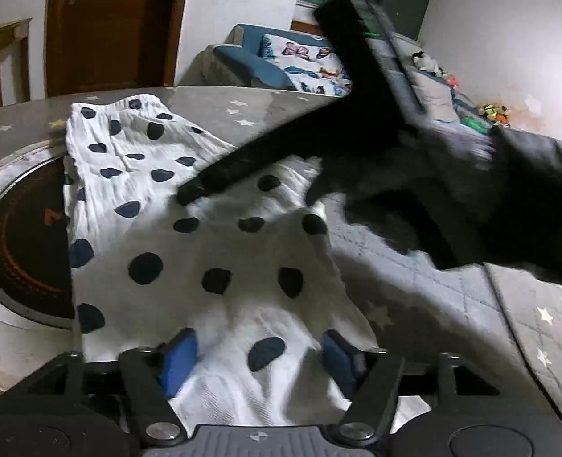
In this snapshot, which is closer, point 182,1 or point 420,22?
point 182,1

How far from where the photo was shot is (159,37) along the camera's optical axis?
1928mm

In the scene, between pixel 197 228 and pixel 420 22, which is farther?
pixel 420 22

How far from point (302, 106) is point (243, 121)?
17.5 cm

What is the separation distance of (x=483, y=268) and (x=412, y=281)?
11.3 centimetres

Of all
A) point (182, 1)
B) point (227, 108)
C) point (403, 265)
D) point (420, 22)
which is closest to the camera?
point (403, 265)

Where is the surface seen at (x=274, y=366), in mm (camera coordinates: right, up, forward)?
(-2, -62, 142)

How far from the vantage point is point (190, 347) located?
127mm

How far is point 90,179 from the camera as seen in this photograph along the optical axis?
0.25 meters

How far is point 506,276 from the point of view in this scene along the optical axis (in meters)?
0.30

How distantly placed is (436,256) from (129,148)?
0.30m

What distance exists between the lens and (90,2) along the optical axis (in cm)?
153.4

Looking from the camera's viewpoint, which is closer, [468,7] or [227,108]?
[227,108]

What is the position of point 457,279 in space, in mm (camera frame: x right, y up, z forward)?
(163, -44, 272)

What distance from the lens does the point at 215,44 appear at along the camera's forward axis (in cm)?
196.0

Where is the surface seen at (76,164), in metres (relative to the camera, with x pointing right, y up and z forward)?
(-0.186, 0.063, 0.262)

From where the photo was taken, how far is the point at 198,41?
190.1cm

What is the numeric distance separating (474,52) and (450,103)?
75.5 centimetres

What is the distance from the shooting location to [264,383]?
133mm

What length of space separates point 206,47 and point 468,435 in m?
2.34

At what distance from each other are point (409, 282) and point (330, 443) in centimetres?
21.9

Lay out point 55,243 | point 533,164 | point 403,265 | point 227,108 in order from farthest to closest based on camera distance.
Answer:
point 227,108
point 403,265
point 55,243
point 533,164

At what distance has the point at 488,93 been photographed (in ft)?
8.70
